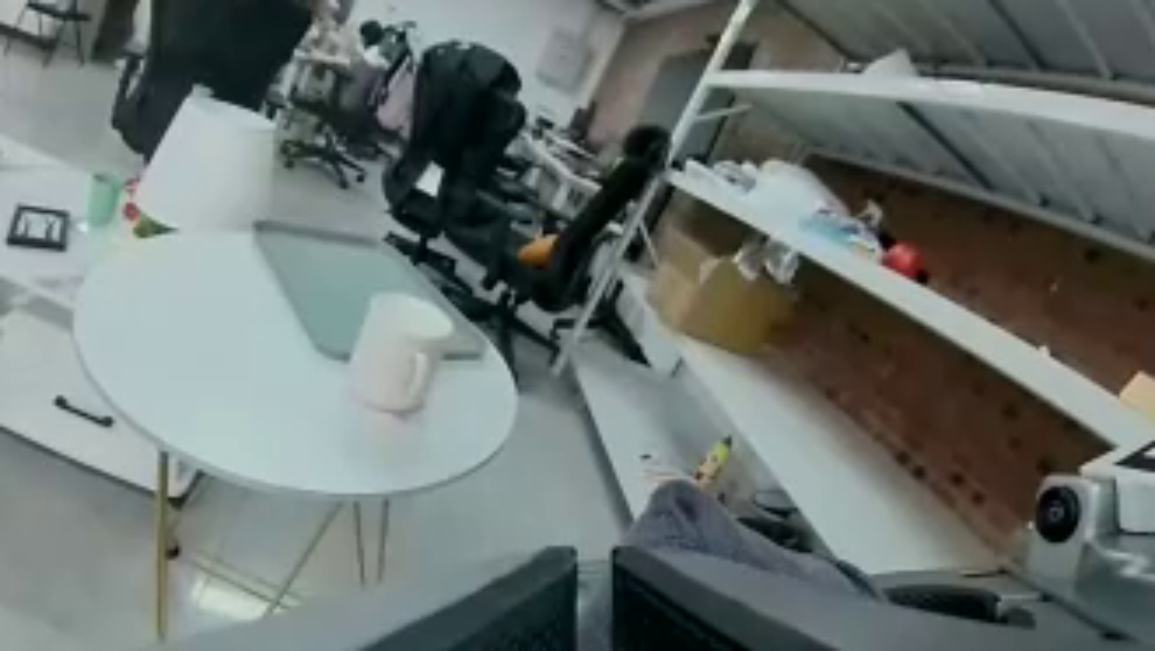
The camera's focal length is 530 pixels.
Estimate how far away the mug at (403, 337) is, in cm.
50.2
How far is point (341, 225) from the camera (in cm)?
271.3
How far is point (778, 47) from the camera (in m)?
2.79
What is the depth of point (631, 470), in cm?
154.0
